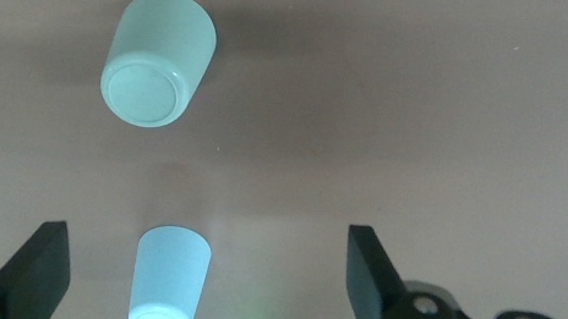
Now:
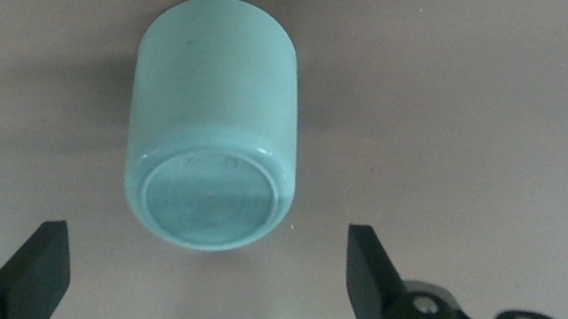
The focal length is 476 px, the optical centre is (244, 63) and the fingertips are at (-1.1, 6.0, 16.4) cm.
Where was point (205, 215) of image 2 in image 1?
[140, 104]
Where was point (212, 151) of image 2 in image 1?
[145, 68]
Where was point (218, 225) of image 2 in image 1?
[147, 110]
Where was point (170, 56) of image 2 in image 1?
[134, 22]
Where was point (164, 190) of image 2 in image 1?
[119, 87]
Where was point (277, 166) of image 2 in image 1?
[181, 85]
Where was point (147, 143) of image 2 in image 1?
[113, 62]
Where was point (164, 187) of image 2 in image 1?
[119, 86]
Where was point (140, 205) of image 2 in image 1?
[107, 95]
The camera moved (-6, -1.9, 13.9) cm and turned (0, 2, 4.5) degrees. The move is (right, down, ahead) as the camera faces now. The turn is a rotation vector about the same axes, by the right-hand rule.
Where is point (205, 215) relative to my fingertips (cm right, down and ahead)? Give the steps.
Match in image 1: (140, 104)
Lens distortion: small
With the camera's turn undone = (140, 104) rotated by (0, -2, -4.5) degrees = (126, 113)
Parallax in y = 113 - 215 = -102 px
Pixels from centre = 113 - 63 = 50 px
Depth = (focal length × move down - pixels from centre × move ahead) / parallax = (476 × (-1.9) - 50 × 13.9) / (-102) = (-904.4 - 695) / (-102) = -1599.4 / (-102) = 15.7 cm
Right of the camera = (x - centre x) × depth / focal length = (205 - 244) × 15.7 / 476 = -1.3 cm
Down from the camera = (y - centre y) × depth / focal length = (215 - 63) × 15.7 / 476 = 5.0 cm
Offset = (right, down, depth) - fingertips = (-1.3, 5.0, 15.7) - (-1.1, 6.0, 16.4) = (-0.2, -1.0, -0.7) cm
Between the fingers? yes
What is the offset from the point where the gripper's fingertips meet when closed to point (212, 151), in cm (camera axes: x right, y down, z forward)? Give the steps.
Match in image 1: (145, 68)
Lens distortion: small
With the camera's turn undone = (145, 68) rotated by (0, -2, -4.5) degrees = (128, 77)
Parallax in x = 128 - 212 = -84 px
Pixels from centre = 128 - 244 = -116 px
Depth = (focal length × move right - pixels from centre × move ahead) / parallax = (476 × (-6) - (-116) × 13.9) / (-84) = (-2856 - (-1612.4)) / (-84) = -1243.6 / (-84) = 14.8 cm
Right of the camera = (x - centre x) × depth / focal length = (212 - 244) × 14.8 / 476 = -1.0 cm
Down from the camera = (y - centre y) × depth / focal length = (151 - 63) × 14.8 / 476 = 2.7 cm
Offset = (right, down, depth) - fingertips = (-1.0, 2.7, 14.8) - (-1.1, 6.0, 16.4) = (0.1, -3.3, -1.6) cm
Between the fingers? no
